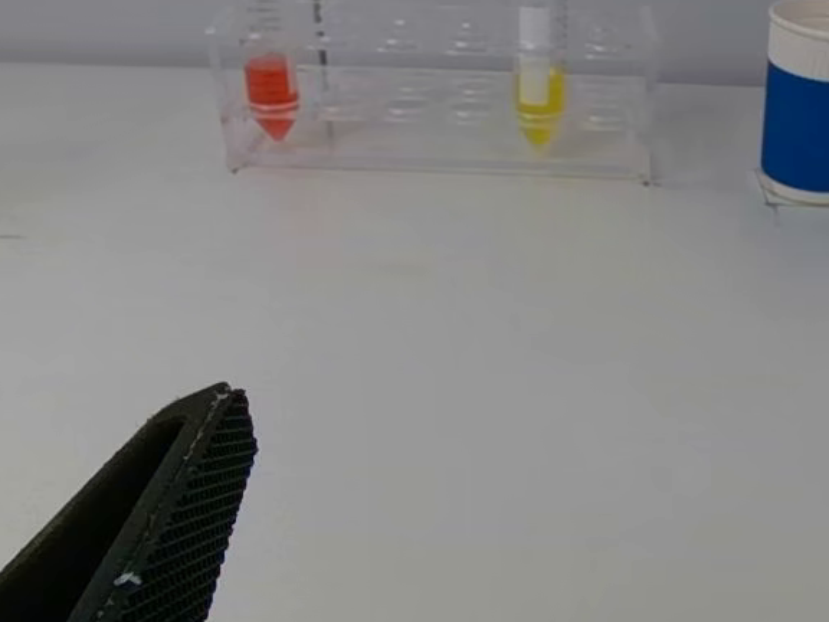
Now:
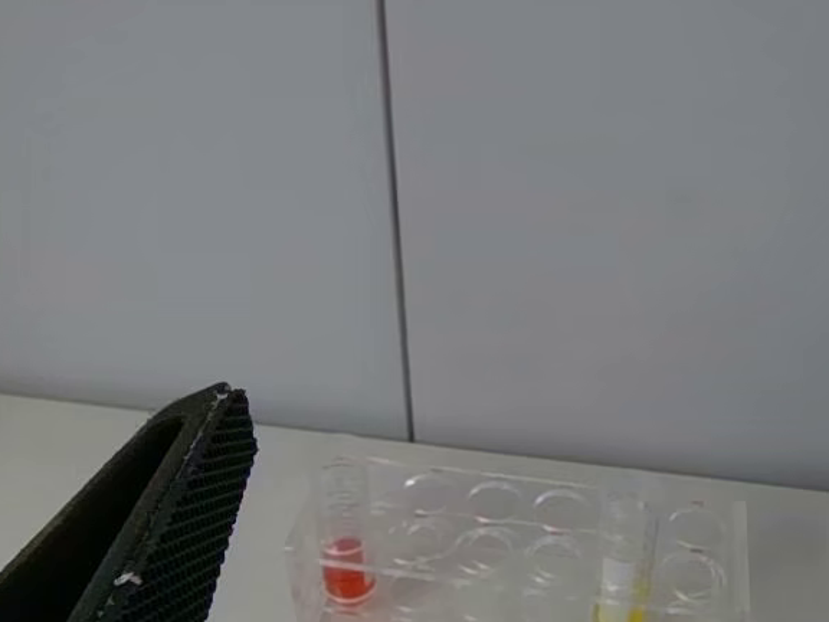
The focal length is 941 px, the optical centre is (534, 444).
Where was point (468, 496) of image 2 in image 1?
[385, 88]
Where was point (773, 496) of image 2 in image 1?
[678, 89]
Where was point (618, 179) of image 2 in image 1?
out of view
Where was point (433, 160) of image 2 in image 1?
out of view
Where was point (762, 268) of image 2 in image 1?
out of view
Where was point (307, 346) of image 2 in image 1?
out of view
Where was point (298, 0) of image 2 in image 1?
out of view
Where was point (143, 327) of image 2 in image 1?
out of view
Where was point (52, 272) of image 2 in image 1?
out of view
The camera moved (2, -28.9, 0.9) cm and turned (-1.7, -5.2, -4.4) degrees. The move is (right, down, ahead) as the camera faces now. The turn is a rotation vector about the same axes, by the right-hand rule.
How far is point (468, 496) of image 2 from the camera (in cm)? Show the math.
Match in image 1: (385, 88)
Lens distortion: small
Without the rotation = (385, 88) rotated by (1.7, 5.2, 4.4) degrees = (499, 52)
Disparity in y = 52 - 496 = -444 px
Pixels from centre = 52 - 444 = -392 px
Depth = (focal length · move down - pixels from centre · move ahead) / disparity = (941 · (-28.9) - (-392) · 0.9) / (-444) = (-27194.9 - (-352.8)) / (-444) = -26842.1 / (-444) = 60.5 cm
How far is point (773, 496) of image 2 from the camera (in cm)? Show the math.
Match in image 1: (678, 89)
Lens distortion: small
Without the rotation = (678, 89) rotated by (1.7, 5.2, 4.4) degrees = (798, 65)
Disparity in y = 65 - 496 = -431 px
Pixels from centre = 65 - 444 = -379 px
Depth = (focal length · move down - pixels from centre · move ahead) / disparity = (941 · (-28.9) - (-379) · 0.9) / (-431) = (-27194.9 - (-341.1)) / (-431) = -26853.8 / (-431) = 62.3 cm
